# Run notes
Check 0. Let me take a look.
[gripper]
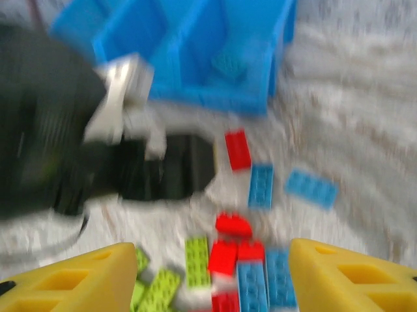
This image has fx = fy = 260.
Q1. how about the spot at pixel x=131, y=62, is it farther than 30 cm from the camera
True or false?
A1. false

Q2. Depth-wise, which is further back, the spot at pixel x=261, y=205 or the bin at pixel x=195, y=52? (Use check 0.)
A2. bin at pixel x=195, y=52

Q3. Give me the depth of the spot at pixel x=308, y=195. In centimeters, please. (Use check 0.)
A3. 33.5

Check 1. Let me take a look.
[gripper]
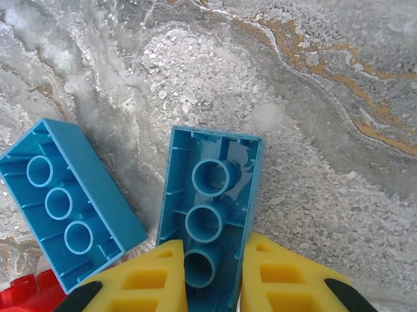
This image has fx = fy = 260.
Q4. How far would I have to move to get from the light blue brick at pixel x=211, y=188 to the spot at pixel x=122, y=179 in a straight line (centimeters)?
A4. 5.1

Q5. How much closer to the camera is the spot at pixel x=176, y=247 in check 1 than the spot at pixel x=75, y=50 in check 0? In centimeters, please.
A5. 4.7

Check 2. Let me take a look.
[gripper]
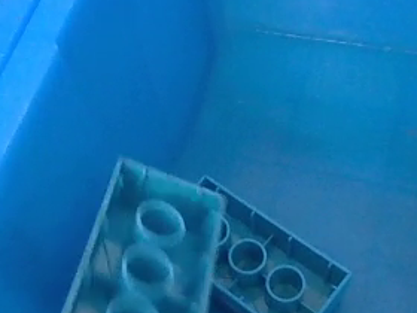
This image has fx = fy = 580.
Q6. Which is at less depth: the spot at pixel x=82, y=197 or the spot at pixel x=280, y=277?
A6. spot at pixel x=82, y=197

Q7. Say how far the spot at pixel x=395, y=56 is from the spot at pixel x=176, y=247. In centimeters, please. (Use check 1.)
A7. 10.6

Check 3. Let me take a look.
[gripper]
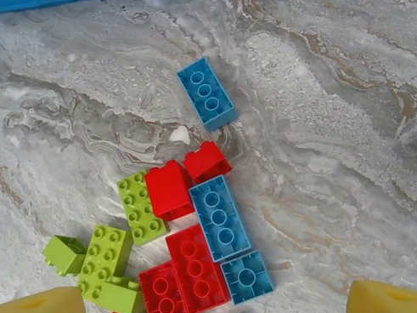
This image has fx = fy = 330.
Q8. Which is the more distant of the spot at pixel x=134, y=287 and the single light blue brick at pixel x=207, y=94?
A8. single light blue brick at pixel x=207, y=94

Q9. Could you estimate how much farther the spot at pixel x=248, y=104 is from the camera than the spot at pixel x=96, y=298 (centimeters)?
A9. 4.3

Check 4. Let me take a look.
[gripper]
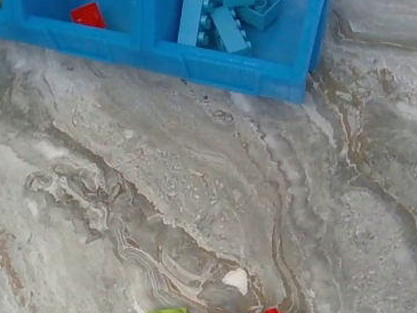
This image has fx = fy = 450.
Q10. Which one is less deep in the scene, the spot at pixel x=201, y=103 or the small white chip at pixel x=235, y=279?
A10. small white chip at pixel x=235, y=279

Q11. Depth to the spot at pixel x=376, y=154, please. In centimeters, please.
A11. 40.0

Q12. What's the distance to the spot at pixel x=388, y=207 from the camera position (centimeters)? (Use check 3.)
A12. 25.2

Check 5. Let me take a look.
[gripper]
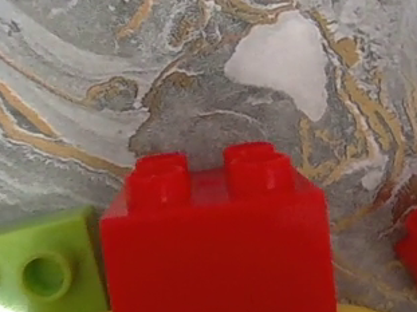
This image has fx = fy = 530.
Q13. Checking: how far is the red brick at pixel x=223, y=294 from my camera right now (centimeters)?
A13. 7.2

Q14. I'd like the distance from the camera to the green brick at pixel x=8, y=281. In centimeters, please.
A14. 9.5

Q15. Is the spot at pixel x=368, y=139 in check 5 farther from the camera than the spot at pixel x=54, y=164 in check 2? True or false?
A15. false

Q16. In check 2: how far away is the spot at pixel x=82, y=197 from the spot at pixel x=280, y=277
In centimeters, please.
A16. 7.4

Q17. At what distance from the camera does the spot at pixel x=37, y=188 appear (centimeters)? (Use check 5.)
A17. 10.3

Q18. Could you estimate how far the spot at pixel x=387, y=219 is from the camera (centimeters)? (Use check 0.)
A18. 31.8

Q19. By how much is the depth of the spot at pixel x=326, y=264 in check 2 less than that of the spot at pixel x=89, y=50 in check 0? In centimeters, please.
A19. 39.6

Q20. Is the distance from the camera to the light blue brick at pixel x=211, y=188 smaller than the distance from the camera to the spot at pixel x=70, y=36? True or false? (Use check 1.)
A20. true

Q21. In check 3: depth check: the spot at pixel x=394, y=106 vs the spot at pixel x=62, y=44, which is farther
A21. spot at pixel x=62, y=44

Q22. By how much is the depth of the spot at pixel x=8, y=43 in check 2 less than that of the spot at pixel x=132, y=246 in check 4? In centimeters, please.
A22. 23.7

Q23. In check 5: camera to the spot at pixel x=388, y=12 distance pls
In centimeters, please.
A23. 10.1

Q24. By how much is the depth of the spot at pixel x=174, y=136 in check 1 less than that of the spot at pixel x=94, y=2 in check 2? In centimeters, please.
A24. 6.6

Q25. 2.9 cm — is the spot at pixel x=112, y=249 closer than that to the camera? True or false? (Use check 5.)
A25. false

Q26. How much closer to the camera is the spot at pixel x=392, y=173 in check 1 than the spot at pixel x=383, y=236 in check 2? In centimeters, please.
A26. 12.3

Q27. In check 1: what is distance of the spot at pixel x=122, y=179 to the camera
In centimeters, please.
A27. 11.9

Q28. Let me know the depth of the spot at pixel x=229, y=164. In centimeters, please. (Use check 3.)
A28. 29.7

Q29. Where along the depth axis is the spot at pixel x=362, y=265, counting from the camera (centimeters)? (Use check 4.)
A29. 35.0

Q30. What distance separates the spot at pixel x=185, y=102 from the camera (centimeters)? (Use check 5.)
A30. 10.1

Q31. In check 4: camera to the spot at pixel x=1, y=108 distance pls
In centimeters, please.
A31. 47.4

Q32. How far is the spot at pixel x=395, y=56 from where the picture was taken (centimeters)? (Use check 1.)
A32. 9.5

